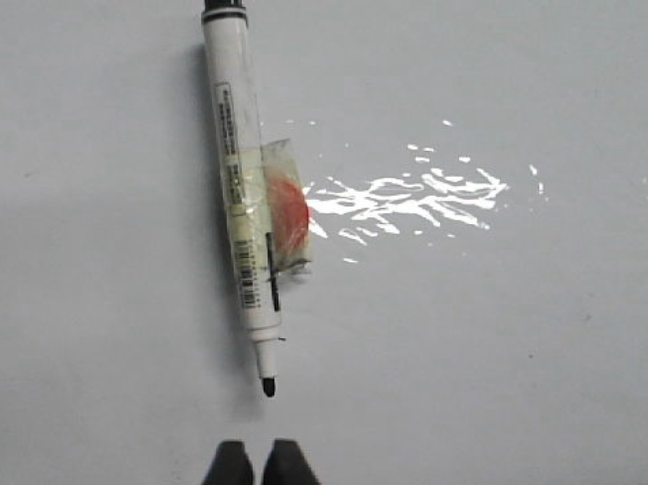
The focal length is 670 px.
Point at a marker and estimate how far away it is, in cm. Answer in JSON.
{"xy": [224, 19], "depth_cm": 21.4}
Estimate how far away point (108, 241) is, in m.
0.247
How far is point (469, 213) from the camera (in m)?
0.251
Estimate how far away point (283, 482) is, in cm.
9.6
